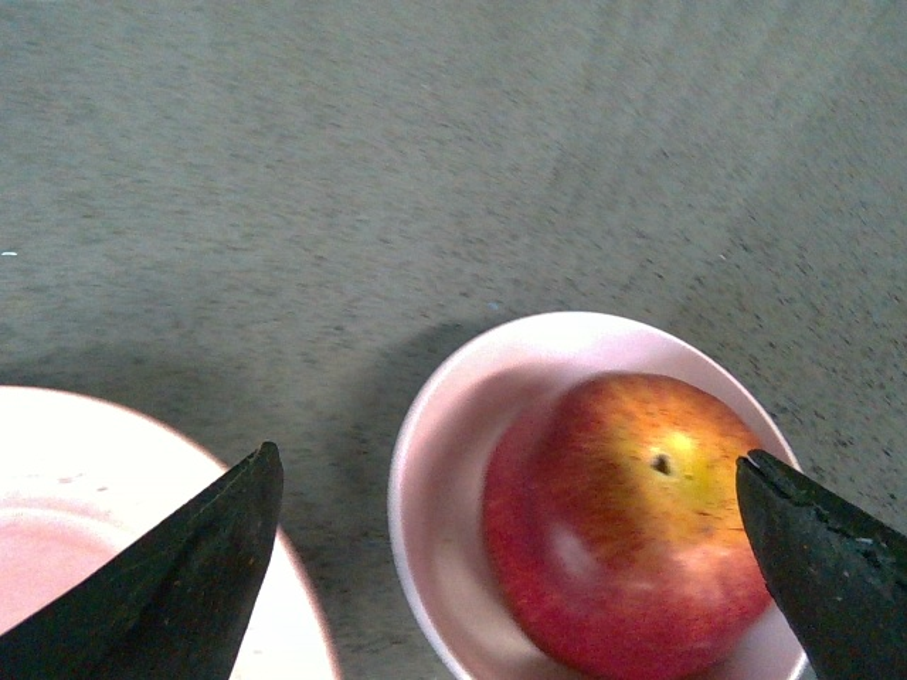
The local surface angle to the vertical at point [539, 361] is 26°.
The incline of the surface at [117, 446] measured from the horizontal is 51°.
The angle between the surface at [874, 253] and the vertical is 90°.
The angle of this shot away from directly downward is 33°.
